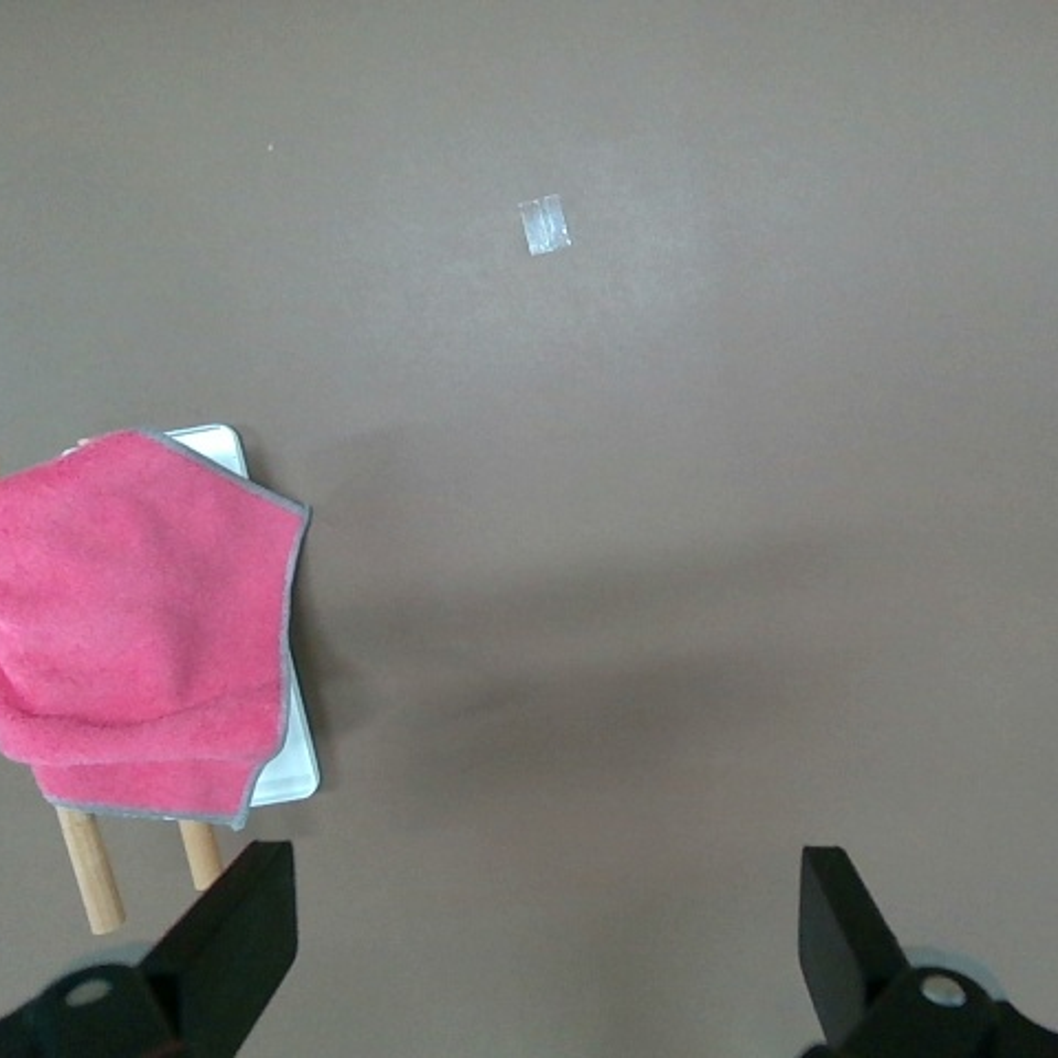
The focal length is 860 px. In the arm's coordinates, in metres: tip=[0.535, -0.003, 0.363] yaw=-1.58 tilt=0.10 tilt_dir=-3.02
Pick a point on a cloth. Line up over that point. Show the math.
Cloth: at (98, 596)
Where the gripper would land: (581, 526)
Offset right in the image ≈ -0.225 m
Offset up in the image ≈ -0.006 m
Image right, in the arm's axes = (cos(yaw), sin(yaw)) = (cos(-1.58), sin(-1.58)) = (-0.009, -1.000)
Image up, in the arm's axes = (-sin(yaw), cos(yaw)) = (1.000, -0.009)
Move = offset right × image right + offset up × image up = -0.225 × (-0.009, -1.000) + (-0.006) × (1.000, -0.009) = (-0.004, 0.225) m
Target = tip + move = (0.535, -0.003) + (-0.004, 0.225) = (0.531, 0.222) m
Distance to move = √((-0.004)² + 0.225²) = 0.225 m
Lined up already (within 0.02 m)? 0.225 ≥ 0.02, so no
